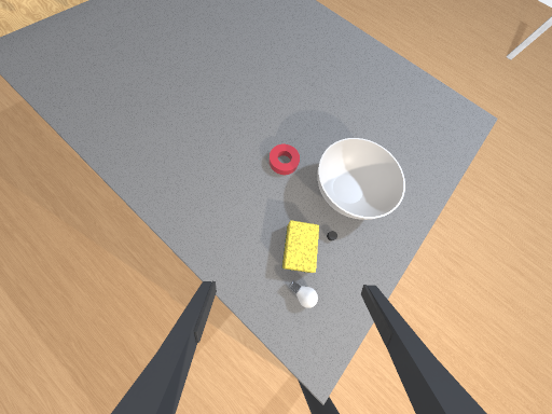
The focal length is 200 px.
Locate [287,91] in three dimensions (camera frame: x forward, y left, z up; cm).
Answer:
(53.4, -3.0, 30.3)

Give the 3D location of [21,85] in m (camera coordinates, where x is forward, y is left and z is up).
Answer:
(0.466, 0.581, 0.276)

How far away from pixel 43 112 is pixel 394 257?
0.814m

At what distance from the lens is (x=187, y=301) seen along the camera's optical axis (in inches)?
43.85

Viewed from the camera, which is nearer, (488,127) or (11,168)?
(488,127)

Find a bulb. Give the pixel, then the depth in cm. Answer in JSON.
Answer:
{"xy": [304, 294], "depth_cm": 35.0}

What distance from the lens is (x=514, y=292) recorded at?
1.298 meters

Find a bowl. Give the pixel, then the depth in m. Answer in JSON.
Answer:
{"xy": [360, 179], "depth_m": 0.463}

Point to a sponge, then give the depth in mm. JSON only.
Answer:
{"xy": [301, 247], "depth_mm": 368}

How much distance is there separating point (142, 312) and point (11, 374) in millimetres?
589

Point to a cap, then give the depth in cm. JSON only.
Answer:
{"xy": [332, 235], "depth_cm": 40.8}

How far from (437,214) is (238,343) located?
1.085m

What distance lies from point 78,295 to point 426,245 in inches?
81.04

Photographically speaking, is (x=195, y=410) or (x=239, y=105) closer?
(x=239, y=105)

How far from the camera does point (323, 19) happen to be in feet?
2.107

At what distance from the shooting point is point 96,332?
1.032m

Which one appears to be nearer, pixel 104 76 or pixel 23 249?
pixel 104 76

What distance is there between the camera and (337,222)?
43.1cm

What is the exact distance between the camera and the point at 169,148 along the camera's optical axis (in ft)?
1.477

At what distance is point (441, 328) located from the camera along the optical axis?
1.190 meters

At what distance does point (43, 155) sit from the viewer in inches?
51.20
